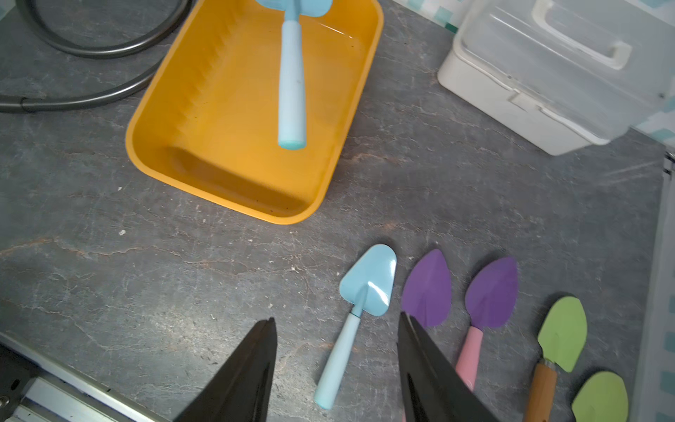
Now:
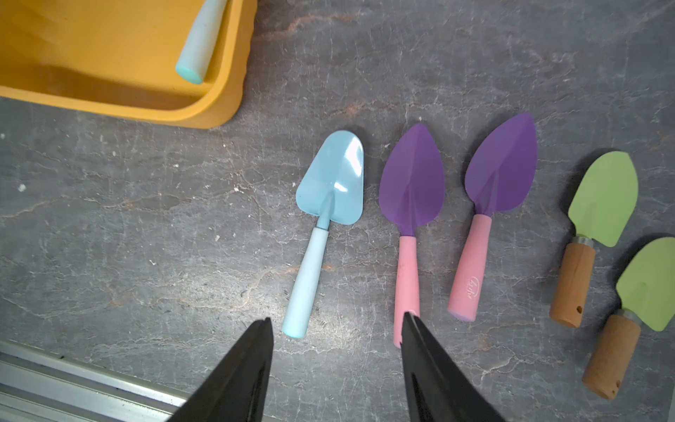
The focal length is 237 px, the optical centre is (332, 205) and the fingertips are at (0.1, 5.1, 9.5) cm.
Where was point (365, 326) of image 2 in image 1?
[376, 407]
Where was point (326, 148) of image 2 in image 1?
[369, 254]
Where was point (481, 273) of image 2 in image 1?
[473, 377]
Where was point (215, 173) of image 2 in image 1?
[279, 253]
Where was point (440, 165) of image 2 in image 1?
[448, 283]
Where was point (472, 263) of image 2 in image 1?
[466, 367]
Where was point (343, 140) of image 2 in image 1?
[383, 251]
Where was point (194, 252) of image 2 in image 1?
[249, 315]
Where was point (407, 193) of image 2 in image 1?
[423, 300]
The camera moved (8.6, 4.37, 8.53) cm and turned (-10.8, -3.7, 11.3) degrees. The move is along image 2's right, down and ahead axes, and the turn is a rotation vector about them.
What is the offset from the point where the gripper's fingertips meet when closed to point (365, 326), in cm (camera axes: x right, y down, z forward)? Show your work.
Match in image 1: (376, 407)
Lens distortion: small
With the camera's turn undone = (376, 407) rotated by (10.8, 3.7, -11.3) degrees = (416, 331)
Disparity in x = 416 − 365 = 51 px
Pixels from centre = 416 − 332 = 84 px
Depth = (focal length × move right − pixels from centre × move ahead) ÷ disparity = (237 × 8.6 − 84 × 8.53) ÷ 51 = (2038.2 − 716.52) ÷ 51 = 1321.68 ÷ 51 = 25.9 cm
Right of the camera ≈ 3.6 cm
Down from the camera ≈ 12.4 cm
Offset = (right, down, depth) − fingertips = (3.6, 12.4, 25.9) − (0.1, 5.1, 9.5) = (3.5, 7.3, 16.4) cm
Between the fingers? no
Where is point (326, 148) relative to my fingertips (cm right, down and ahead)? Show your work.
Match in image 1: (369, 254)
Lens distortion: small
With the camera's turn undone = (369, 254) rotated by (10.8, 3.7, -11.3) degrees = (389, 200)
Disparity in x = 389 − 326 = 63 px
Pixels from centre = 389 − 332 = 57 px
Depth = (focal length × move right − pixels from centre × move ahead) ÷ disparity = (237 × 8.6 − 57 × 8.53) ÷ 63 = (2038.2 − 486.21) ÷ 63 = 1551.99 ÷ 63 = 24.6 cm
Right of the camera ≈ -0.6 cm
Down from the camera ≈ -5.5 cm
Offset = (right, down, depth) − fingertips = (-0.6, -5.5, 24.6) − (0.1, 5.1, 9.5) = (-0.7, -10.6, 15.1) cm
Between the fingers? no
